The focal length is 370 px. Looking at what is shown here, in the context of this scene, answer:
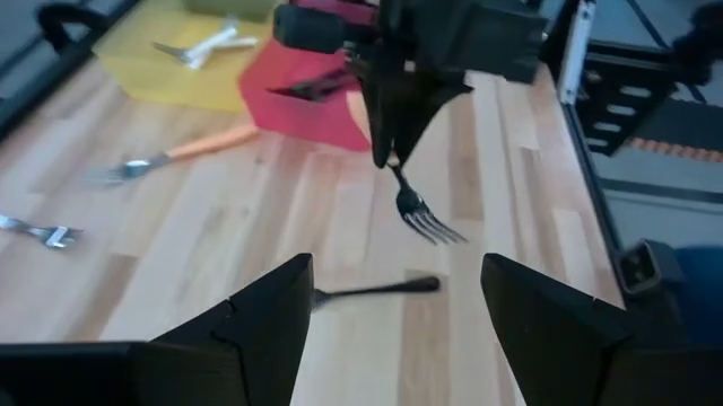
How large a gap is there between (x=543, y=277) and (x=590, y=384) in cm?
2.8

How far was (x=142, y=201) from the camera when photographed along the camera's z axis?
0.402m

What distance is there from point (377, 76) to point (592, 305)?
0.645ft

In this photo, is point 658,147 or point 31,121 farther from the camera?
point 658,147

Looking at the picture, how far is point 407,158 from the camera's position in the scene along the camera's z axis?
0.290m

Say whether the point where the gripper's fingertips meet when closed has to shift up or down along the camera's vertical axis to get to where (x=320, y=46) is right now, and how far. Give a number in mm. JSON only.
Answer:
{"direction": "up", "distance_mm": 113}

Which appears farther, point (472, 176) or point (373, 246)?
point (472, 176)

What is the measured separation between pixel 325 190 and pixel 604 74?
0.566 metres

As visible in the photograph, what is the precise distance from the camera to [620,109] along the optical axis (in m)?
0.691

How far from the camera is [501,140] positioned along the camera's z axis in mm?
515

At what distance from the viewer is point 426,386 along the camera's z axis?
316 millimetres

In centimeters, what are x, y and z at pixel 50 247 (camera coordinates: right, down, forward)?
(-31.3, 4.1, 36.0)

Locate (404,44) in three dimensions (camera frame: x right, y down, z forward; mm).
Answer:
(25, -103, 231)

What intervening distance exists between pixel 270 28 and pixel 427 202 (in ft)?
1.393

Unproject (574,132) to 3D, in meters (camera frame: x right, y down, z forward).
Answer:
(0.310, -0.110, 0.539)

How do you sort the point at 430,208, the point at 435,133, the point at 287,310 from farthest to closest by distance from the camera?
the point at 435,133 > the point at 430,208 > the point at 287,310

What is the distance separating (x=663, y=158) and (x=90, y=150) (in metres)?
2.269

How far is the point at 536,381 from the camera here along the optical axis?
0.079 metres

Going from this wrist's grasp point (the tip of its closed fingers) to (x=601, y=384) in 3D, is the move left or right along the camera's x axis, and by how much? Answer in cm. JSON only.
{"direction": "right", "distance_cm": 2.9}

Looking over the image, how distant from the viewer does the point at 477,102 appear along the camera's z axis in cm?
56.1

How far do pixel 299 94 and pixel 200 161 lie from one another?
16.9 centimetres

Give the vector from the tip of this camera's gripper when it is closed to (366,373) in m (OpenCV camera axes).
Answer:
(-0.009, 0.127, 0.208)

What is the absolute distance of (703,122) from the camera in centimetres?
197.7

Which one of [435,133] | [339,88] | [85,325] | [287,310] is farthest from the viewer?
[339,88]

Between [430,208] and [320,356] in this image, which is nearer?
[320,356]

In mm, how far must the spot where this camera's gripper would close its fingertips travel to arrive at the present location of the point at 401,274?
274

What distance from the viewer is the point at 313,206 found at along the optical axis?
16.46 inches
